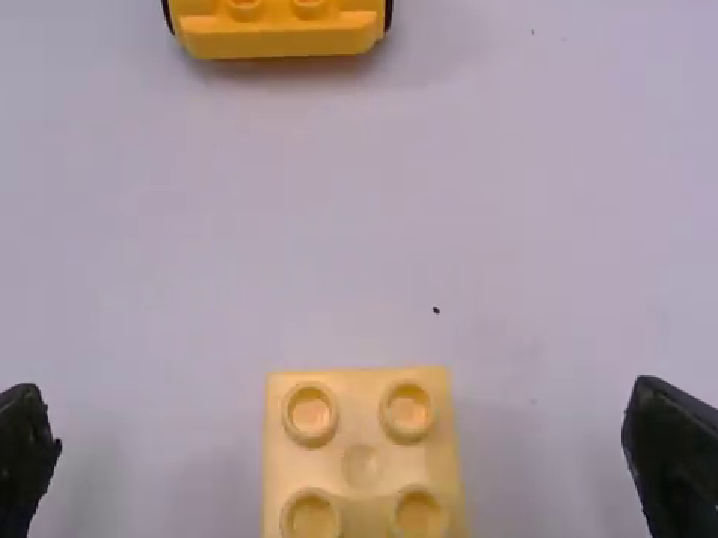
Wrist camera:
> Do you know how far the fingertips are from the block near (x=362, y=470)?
roughly 1.0 centimeters
